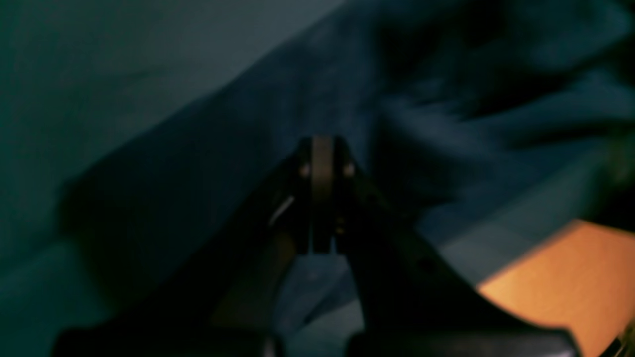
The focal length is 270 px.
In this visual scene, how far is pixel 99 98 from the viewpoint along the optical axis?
0.138 m

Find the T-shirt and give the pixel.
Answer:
(298, 90)

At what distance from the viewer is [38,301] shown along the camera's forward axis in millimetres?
146

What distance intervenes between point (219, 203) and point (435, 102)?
0.147m

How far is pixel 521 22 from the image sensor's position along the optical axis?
170 millimetres

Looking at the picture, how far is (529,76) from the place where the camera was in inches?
6.77

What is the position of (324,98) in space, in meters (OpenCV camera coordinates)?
(0.001, -0.048, 0.155)

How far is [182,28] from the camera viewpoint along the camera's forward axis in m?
0.141

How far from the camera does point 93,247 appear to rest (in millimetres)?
146

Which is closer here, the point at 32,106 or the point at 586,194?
the point at 32,106

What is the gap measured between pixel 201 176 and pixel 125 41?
0.256 feet

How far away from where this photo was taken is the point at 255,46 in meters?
0.147

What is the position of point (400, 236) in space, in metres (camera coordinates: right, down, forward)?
(0.019, 0.014, 0.066)

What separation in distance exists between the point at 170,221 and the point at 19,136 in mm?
86

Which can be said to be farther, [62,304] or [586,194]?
[586,194]

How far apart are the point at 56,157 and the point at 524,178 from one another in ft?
0.914

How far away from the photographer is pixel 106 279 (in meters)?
0.150
